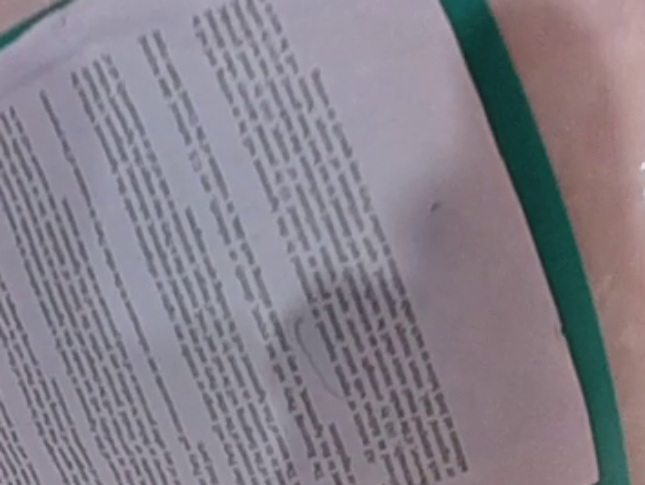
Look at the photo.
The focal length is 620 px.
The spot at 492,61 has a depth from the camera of 0.172 m.
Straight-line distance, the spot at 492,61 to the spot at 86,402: 0.170 m.
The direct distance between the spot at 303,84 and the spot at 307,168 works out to 0.024 m.
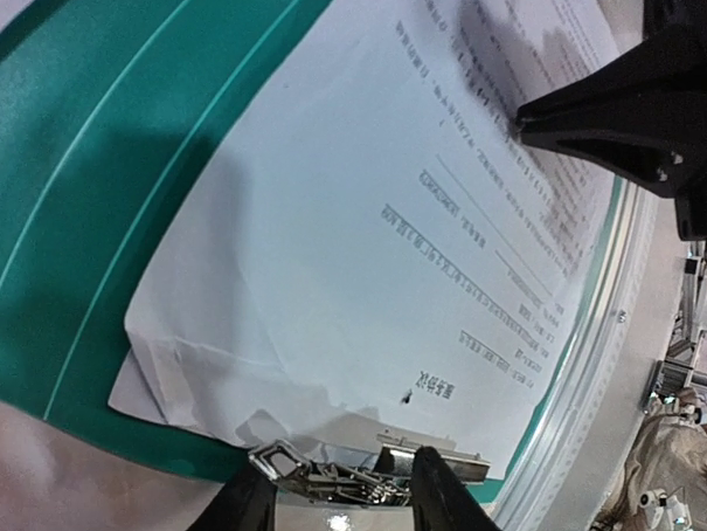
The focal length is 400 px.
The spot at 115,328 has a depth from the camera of 0.075 m.
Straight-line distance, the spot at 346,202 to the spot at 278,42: 0.045 m.
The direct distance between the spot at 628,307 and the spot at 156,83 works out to 0.376 m.
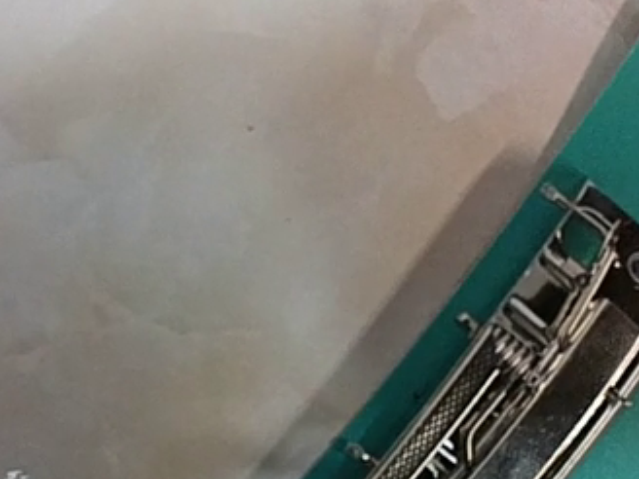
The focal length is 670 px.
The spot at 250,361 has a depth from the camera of 0.097 m.
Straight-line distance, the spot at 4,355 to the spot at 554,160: 0.092 m.
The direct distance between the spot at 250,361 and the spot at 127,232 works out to 0.026 m.
